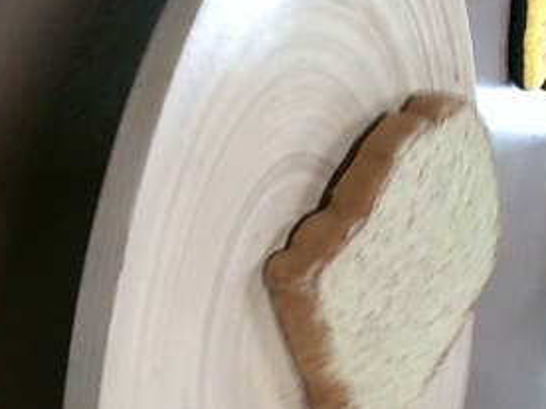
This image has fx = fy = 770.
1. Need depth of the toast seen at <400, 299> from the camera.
About 0.277 m
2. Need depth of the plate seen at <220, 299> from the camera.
About 0.196 m
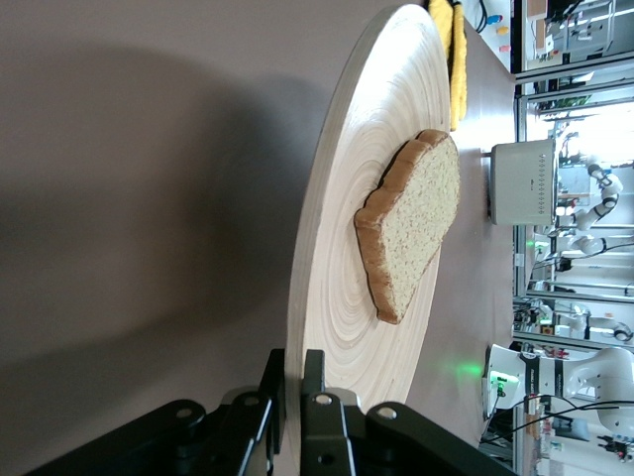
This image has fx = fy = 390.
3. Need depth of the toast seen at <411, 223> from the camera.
About 0.281 m
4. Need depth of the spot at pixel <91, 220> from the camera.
About 0.192 m
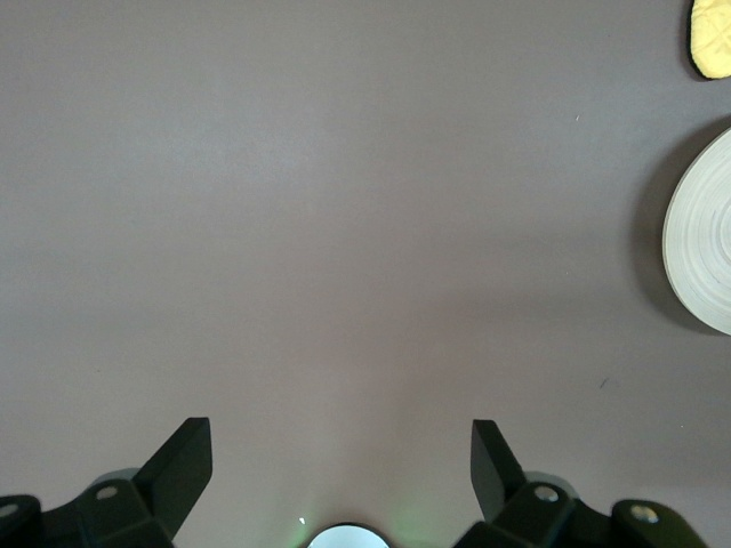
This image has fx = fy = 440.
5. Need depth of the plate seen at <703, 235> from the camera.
About 0.574 m
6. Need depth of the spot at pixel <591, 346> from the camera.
About 0.634 m
